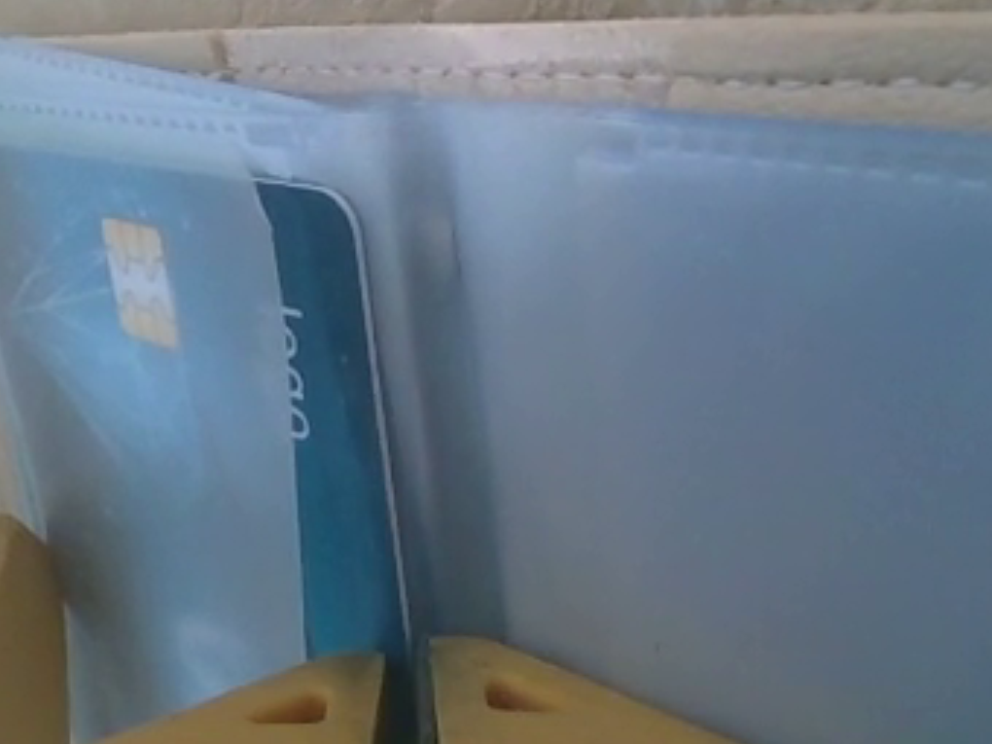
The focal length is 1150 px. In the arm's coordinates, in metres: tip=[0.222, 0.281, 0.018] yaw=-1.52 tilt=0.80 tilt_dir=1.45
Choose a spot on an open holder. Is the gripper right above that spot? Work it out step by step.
Open holder: at (789, 56)
Going straight down, the gripper lands at: (449, 670)
Error right in the image ~ 0.025 m
Error up in the image ~ 0.054 m
Image right, in the arm's axes = (cos(yaw), sin(yaw)) = (cos(-1.52), sin(-1.52)) = (0.051, -0.999)
Image up, in the arm's axes = (-sin(yaw), cos(yaw)) = (0.999, 0.051)
Move = error right * image right + error up * image up = 0.025 * (0.051, -0.999) + 0.054 * (0.999, 0.051) = (0.055, -0.022) m
Goal = tip + move = (0.222, 0.281) + (0.055, -0.022) = (0.277, 0.259) m
Distance to move = sqrt(0.055**2 + (-0.022)**2) = 0.059 m
Lined up (within 0.02 m)? 0.059 >= 0.02, so no
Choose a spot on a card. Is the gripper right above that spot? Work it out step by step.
Card: at (328, 436)
Going straight down, the gripper lands at: (449, 670)
Error right in the image ~ -0.005 m
Error up in the image ~ 0.022 m
Image right, in the arm's axes = (cos(yaw), sin(yaw)) = (cos(-1.52), sin(-1.52)) = (0.051, -0.999)
Image up, in the arm's axes = (-sin(yaw), cos(yaw)) = (0.999, 0.051)
Move = error right * image right + error up * image up = -0.005 * (0.051, -0.999) + 0.022 * (0.999, 0.051) = (0.022, 0.006) m
Goal = tip + move = (0.222, 0.281) + (0.022, 0.006) = (0.244, 0.287) m
Distance to move = sqrt(0.022**2 + 0.006**2) = 0.023 m
Lined up (within 0.02 m)? 0.023 >= 0.02, so no
